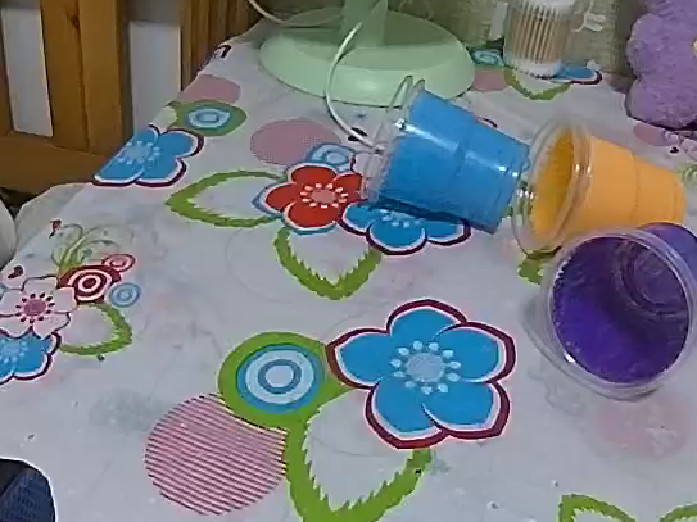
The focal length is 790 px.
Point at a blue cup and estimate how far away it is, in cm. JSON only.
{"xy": [446, 159], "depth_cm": 43.1}
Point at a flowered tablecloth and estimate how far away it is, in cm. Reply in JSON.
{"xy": [241, 499], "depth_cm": 28.9}
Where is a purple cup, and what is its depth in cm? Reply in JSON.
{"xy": [624, 303], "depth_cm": 38.2}
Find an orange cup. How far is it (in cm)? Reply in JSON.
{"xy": [606, 187], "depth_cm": 40.9}
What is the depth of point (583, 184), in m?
0.41
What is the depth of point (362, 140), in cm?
53.6
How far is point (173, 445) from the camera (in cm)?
30.6
